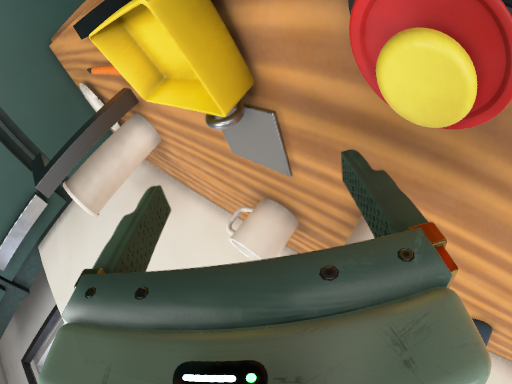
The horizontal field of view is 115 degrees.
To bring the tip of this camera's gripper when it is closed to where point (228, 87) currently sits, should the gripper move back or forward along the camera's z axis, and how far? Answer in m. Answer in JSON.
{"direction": "forward", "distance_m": 0.059}

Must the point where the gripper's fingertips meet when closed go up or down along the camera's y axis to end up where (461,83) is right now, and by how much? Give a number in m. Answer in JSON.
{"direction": "up", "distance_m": 0.024}

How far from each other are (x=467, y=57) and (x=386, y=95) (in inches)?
1.22

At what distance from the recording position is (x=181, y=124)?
0.45 meters

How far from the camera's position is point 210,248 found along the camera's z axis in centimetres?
71.0

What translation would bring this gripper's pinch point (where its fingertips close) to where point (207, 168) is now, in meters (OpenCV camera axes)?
(-0.105, -0.046, 0.409)

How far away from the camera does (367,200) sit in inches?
4.25

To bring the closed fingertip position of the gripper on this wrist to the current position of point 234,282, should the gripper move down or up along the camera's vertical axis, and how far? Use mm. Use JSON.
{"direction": "down", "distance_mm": 29}

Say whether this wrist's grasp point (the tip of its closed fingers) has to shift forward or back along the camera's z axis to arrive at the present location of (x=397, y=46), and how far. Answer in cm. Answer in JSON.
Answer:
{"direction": "back", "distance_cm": 9.6}

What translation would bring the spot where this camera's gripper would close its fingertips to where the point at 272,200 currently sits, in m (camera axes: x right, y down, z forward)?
(0.032, 0.021, 0.299)

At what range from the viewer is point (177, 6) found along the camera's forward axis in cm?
14.4

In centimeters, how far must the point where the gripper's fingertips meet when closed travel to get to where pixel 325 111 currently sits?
11.0

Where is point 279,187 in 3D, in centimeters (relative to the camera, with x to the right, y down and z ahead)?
(3.7, -0.7, 40.1)

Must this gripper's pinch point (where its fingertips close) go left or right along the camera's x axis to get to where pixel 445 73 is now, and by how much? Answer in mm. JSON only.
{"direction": "right", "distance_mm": 56}

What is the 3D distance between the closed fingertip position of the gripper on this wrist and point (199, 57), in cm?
11.0

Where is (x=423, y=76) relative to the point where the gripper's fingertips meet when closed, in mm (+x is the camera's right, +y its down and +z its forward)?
(52, -27, -95)

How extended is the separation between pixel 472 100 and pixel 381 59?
0.101 ft

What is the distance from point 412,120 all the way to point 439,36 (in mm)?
31

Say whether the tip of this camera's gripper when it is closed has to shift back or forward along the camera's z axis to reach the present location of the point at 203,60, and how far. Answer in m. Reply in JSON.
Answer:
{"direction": "forward", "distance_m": 0.029}

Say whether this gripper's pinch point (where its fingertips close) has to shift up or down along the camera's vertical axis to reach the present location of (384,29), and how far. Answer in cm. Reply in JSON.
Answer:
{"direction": "up", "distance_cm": 5.7}
